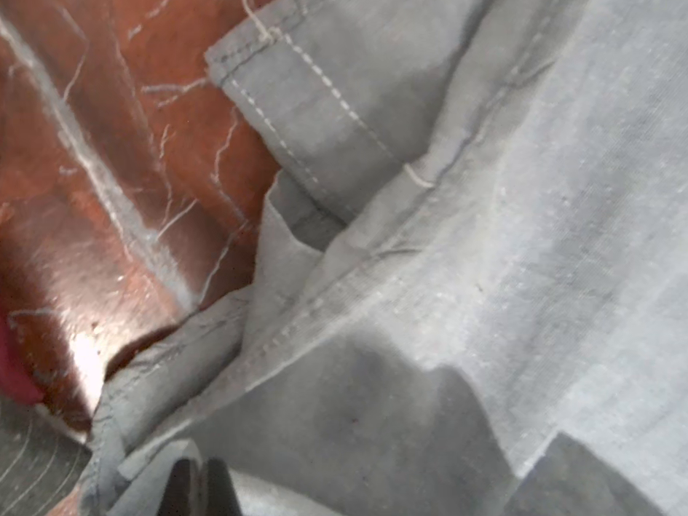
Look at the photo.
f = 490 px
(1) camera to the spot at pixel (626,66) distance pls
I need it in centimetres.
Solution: Around 13.4 cm.
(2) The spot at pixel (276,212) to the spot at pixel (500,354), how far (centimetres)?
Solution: Somewhere around 7.4 cm.
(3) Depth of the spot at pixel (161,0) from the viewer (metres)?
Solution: Around 0.104 m.
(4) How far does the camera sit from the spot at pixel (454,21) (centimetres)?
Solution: Approximately 12.4 cm.
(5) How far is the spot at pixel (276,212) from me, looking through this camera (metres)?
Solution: Looks like 0.128 m.
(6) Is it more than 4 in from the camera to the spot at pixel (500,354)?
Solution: yes
